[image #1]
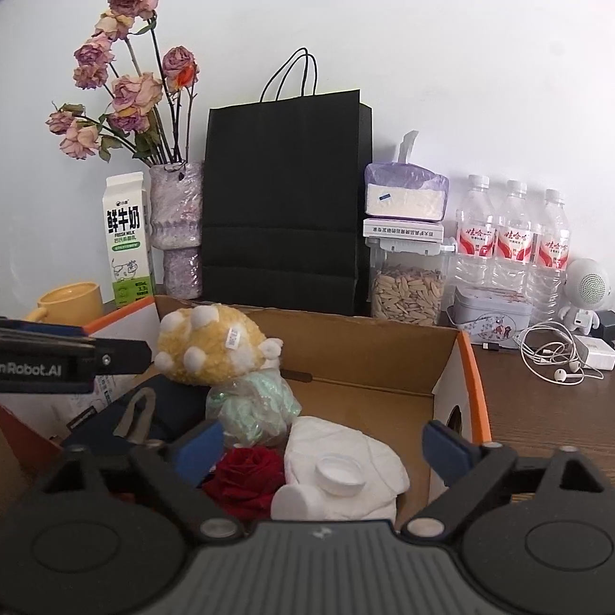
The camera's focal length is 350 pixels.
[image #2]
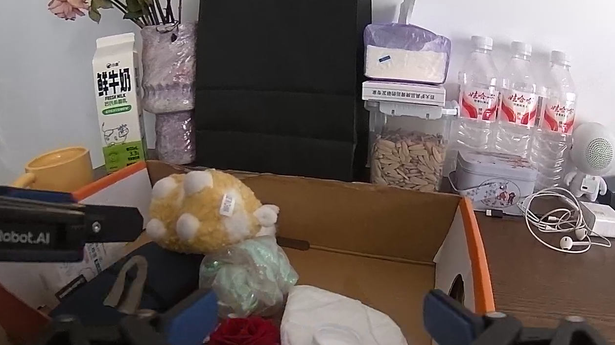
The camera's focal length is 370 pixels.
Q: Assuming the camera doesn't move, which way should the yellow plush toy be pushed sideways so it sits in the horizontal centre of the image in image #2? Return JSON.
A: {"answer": "right"}
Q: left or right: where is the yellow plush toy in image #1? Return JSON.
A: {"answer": "left"}
